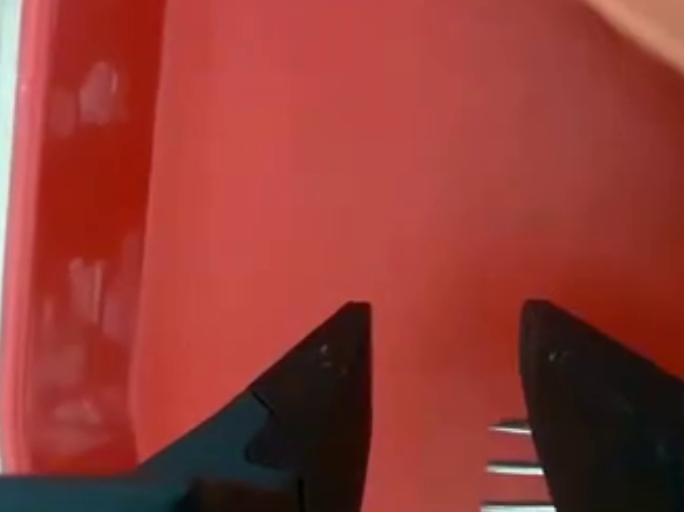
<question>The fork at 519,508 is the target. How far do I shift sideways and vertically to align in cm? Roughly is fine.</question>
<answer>Right by 2 cm and down by 4 cm</answer>
